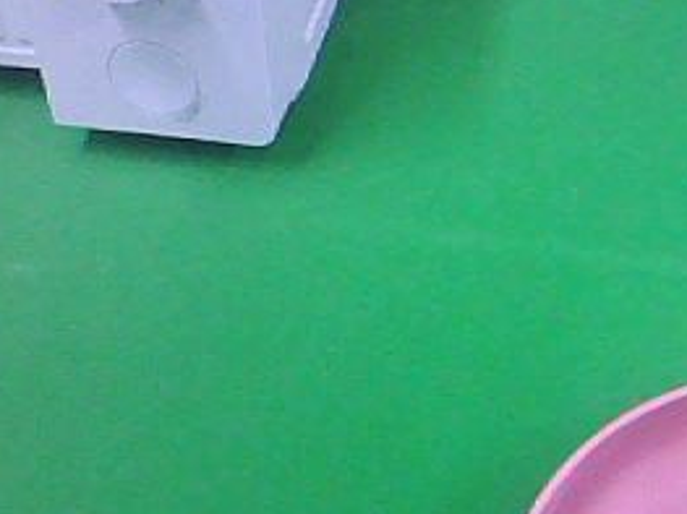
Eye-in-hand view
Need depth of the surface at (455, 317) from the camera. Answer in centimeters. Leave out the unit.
48.5
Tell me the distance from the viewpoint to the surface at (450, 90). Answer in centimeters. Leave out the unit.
58.9
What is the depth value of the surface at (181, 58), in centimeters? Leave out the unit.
52.3
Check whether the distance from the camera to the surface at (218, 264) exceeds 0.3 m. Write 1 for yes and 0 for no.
1
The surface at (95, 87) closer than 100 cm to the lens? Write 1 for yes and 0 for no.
1
